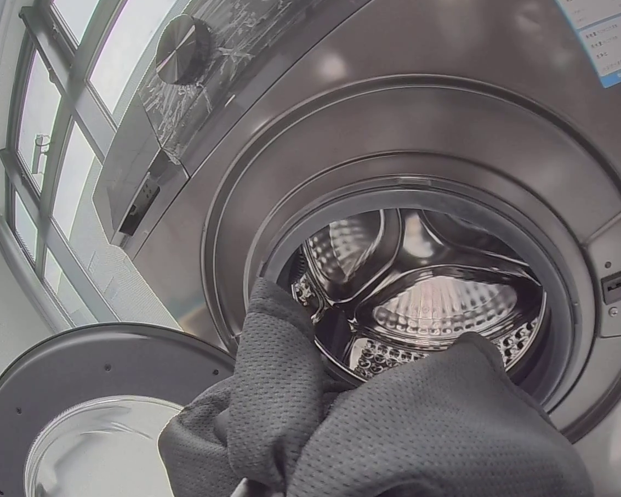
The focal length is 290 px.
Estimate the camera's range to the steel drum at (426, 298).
Roughly 54 cm
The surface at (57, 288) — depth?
Roughly 258 cm
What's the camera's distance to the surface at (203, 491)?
Roughly 7 cm
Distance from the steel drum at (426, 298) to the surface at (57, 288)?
Roughly 378 cm
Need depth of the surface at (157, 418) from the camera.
Roughly 26 cm
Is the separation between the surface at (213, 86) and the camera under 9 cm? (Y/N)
N
